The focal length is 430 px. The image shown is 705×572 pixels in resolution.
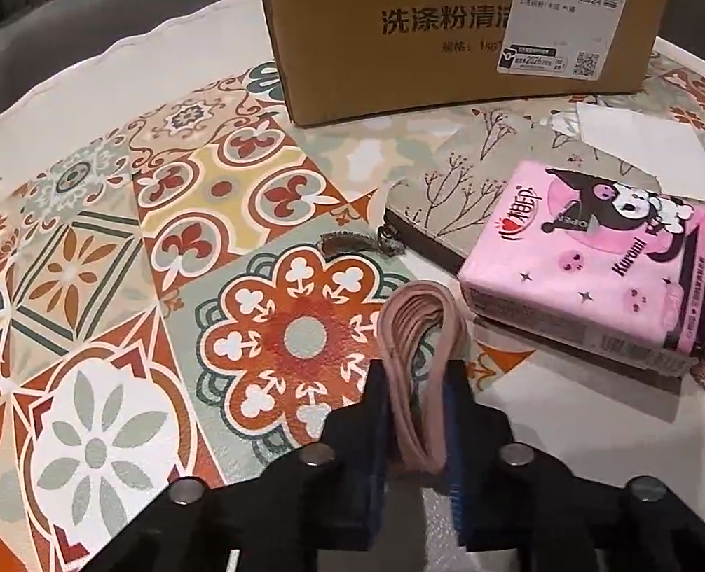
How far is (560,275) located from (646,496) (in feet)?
0.200

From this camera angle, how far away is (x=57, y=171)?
24.8 centimetres

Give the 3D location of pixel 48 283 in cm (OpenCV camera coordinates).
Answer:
(-15.7, 0.1, 18.0)

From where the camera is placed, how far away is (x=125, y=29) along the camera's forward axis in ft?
1.463

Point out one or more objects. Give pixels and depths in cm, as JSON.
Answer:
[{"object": "pink Kuromi tissue pack", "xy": [596, 257], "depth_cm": 10.0}, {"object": "floral zip pouch", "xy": [463, 187], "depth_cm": 16.1}, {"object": "pink hairband", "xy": [421, 342], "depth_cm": 13.3}, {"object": "patterned tile mat", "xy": [71, 278], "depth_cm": 17.8}]

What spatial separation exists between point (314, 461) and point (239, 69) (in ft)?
0.987

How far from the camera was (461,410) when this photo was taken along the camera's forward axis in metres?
0.095

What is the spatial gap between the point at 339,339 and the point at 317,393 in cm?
2.0

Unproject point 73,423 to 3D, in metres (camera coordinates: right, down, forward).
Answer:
(-0.107, 0.052, 0.132)

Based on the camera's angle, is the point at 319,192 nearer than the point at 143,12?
Yes

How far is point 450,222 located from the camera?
0.506 feet

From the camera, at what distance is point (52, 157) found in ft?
0.867

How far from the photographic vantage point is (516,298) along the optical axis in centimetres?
10.6

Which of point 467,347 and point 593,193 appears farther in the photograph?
point 467,347

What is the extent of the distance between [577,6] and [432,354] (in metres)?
0.197

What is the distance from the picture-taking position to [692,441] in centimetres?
9.8

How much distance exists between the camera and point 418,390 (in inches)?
4.87

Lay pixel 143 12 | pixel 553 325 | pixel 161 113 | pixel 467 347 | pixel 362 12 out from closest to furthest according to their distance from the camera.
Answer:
pixel 553 325 → pixel 467 347 → pixel 362 12 → pixel 161 113 → pixel 143 12
